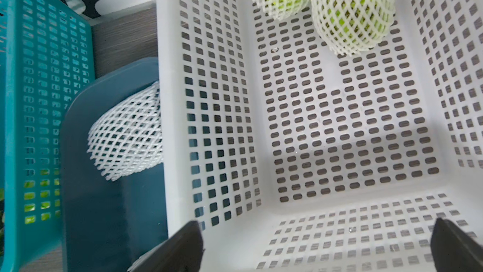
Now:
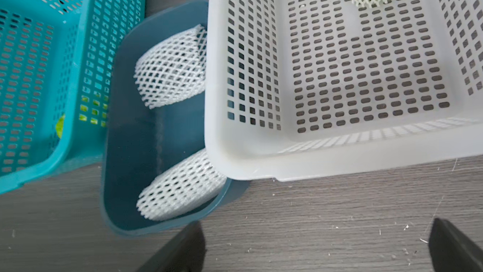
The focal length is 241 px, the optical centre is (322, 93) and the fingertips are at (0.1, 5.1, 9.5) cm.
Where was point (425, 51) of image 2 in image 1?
[412, 109]
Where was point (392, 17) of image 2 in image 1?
[375, 66]
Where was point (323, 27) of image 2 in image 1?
[300, 77]
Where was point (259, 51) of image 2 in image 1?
[228, 114]
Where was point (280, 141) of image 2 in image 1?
[262, 222]
